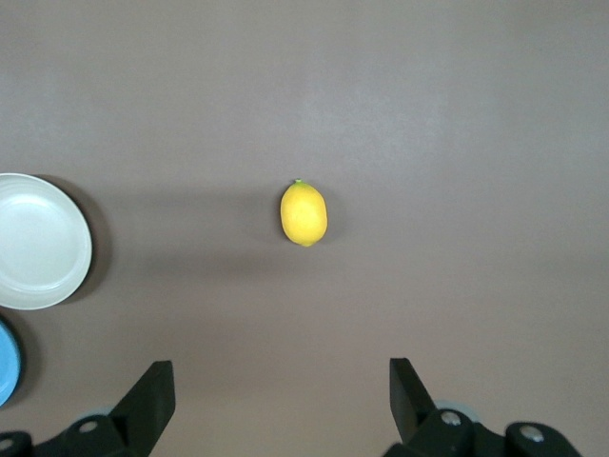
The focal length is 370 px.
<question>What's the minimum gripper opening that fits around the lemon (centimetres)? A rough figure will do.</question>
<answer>6</answer>
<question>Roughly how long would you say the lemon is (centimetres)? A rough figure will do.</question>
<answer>9</answer>
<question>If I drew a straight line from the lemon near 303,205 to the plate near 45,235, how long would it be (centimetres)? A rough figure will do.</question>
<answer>38</answer>
